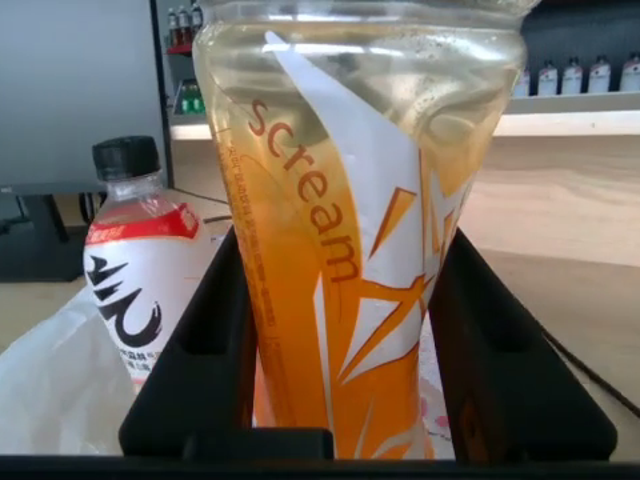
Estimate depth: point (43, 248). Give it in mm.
710
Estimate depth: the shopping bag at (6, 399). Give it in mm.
209
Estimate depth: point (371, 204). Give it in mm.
74
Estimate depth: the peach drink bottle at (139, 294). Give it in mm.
206
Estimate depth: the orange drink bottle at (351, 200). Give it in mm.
74
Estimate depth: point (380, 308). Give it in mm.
84
